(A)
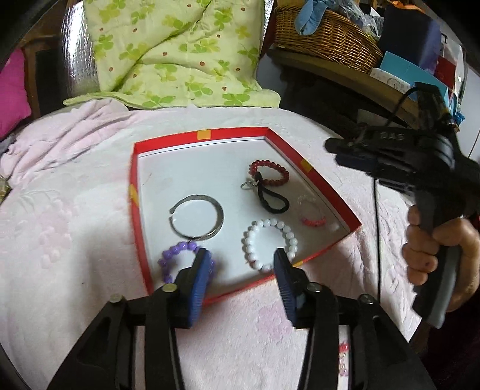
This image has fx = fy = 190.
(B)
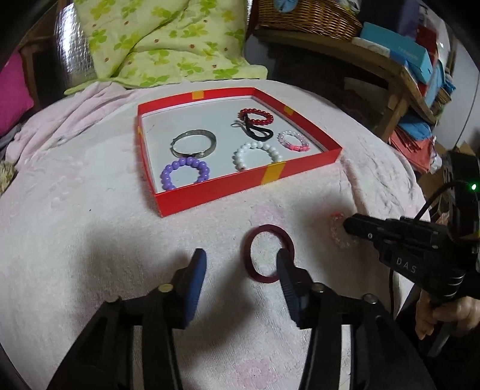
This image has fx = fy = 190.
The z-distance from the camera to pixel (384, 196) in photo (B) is 22.9 centimetres.
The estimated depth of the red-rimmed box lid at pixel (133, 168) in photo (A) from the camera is 22.7 centimetres.
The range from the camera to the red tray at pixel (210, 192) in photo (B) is 17.4 centimetres.
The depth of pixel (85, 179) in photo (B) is 19.3 centimetres.
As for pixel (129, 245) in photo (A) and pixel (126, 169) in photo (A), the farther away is pixel (126, 169) in photo (A).
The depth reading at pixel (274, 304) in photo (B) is 13.2 centimetres.
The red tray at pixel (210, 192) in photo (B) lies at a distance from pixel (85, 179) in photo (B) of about 19.6 centimetres.
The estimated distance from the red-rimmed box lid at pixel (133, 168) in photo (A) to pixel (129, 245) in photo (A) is 11.2 centimetres.
